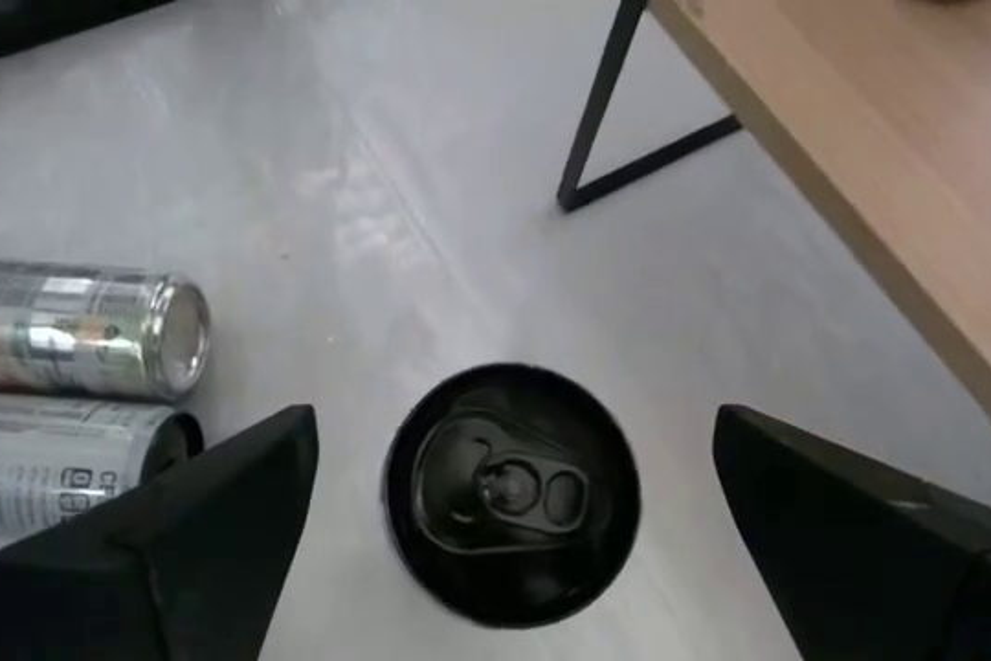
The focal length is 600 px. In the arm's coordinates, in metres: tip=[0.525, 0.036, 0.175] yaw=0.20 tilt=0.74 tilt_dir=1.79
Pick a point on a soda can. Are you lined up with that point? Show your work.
Soda can: at (41, 327)
Spot straight below the gripper: (520, 451)
Error right in the image ≈ -0.182 m
Error up in the image ≈ 0.063 m
Image right, in the arm's axes = (cos(yaw), sin(yaw)) = (cos(0.20), sin(0.20)) = (0.980, 0.199)
Image up, in the arm's axes = (-sin(yaw), cos(yaw)) = (-0.199, 0.980)
Move = error right * image right + error up * image up = -0.182 * (0.980, 0.199) + 0.063 * (-0.199, 0.980) = (-0.191, 0.026) m
Goal = tip + move = (0.525, 0.036) + (-0.191, 0.026) = (0.334, 0.062) m
Length of the move = sqrt((-0.191)^2 + 0.026^2) = 0.193 m
Lined up (within 0.02 m)? 0.193 >= 0.02, so no
